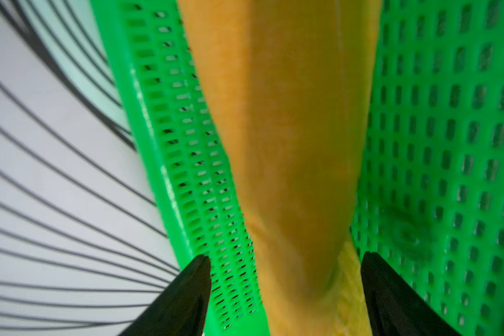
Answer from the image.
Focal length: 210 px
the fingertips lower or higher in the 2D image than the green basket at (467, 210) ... lower
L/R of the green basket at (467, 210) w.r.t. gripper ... right
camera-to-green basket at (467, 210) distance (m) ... 0.080
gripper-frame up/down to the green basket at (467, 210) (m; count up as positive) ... 0.032
